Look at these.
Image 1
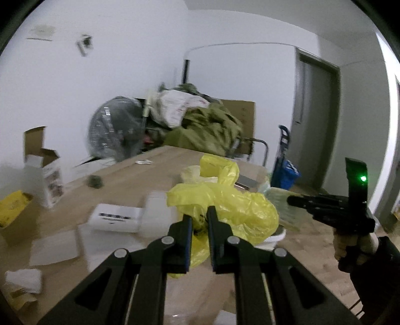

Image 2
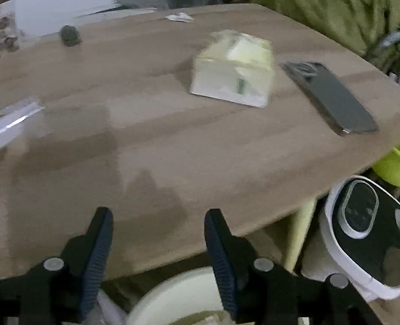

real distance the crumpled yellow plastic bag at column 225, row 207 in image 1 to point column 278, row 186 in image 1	52.9 inches
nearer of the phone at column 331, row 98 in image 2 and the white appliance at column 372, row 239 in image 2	the phone
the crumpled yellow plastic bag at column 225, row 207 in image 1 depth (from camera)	4.8 inches
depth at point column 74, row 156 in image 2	9.3 inches
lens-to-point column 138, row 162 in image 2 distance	9.3 inches
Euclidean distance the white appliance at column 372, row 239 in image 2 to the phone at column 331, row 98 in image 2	20.3 inches
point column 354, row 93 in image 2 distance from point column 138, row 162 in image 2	13.0 inches
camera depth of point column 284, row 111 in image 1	69.0 inches
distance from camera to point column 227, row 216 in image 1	4.8 inches
